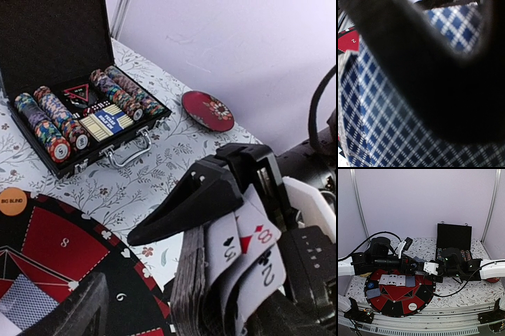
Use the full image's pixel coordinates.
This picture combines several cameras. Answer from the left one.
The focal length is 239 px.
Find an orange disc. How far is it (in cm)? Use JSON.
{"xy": [12, 201], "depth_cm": 30.1}
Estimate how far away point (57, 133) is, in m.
0.367
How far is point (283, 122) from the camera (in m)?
0.667
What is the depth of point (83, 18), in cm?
45.8
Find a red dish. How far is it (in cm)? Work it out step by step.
Location: (208, 110)
Opposite edges: (183, 96), (233, 127)
Apparent span = sqrt((233 - 183)**2 + (127 - 96)**2) = 59 px
Physical span ~ 15.9 cm
Depth = focal length * physical span / apparent span = 239 * 15.9 / 59 = 64.4 cm
